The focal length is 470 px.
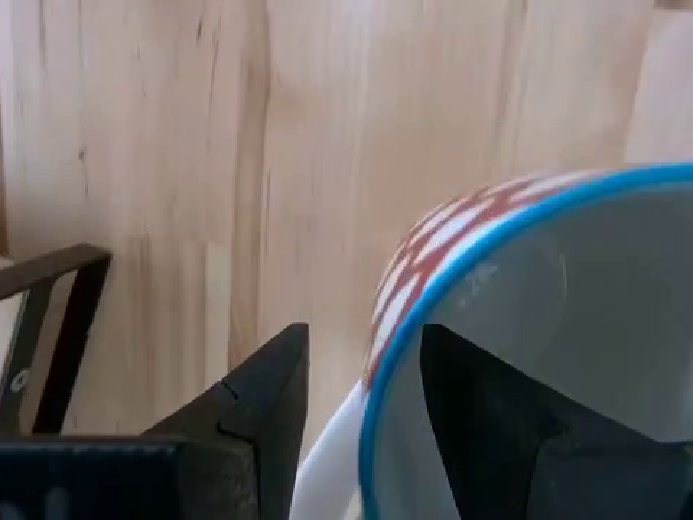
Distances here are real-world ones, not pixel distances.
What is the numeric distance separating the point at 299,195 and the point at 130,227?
0.212ft

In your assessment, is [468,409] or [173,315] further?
[173,315]

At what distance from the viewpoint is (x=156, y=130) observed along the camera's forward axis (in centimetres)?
16.3

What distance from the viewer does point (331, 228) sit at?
0.17 m

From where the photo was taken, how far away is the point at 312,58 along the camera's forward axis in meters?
0.16

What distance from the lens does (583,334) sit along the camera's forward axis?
0.552 ft

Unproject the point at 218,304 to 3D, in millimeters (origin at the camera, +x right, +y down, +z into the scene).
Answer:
(-48, 17, 175)

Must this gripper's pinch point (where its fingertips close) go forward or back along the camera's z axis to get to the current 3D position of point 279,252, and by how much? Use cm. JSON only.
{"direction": "forward", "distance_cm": 6.0}

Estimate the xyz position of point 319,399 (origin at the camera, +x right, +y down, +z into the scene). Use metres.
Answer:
(-0.010, 0.054, 0.181)

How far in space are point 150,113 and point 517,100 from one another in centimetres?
12.6

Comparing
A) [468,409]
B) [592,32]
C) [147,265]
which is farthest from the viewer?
[147,265]

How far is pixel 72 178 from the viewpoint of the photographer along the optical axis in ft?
0.55

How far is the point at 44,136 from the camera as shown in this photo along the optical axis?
0.17 metres

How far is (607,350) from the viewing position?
167 mm

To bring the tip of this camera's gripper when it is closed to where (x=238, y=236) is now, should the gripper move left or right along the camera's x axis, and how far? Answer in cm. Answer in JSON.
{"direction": "left", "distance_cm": 4.5}

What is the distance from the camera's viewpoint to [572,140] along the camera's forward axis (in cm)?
15.9

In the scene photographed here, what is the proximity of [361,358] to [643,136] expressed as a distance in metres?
0.12

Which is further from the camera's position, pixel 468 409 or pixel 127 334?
pixel 127 334

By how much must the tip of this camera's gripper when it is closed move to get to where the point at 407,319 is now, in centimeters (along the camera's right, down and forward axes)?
(0.2, -1.2, -4.4)

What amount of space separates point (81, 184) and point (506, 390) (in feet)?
0.53

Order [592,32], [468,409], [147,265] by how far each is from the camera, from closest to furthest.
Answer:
[468,409] < [592,32] < [147,265]

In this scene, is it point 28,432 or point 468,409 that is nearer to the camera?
point 468,409

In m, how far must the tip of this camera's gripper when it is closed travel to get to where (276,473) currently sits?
0.05

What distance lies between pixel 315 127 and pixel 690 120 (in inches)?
4.87

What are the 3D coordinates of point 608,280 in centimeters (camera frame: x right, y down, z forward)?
(8.9, 0.7, 16.1)

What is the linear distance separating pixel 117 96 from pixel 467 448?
158mm

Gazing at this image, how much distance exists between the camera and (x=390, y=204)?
165 mm
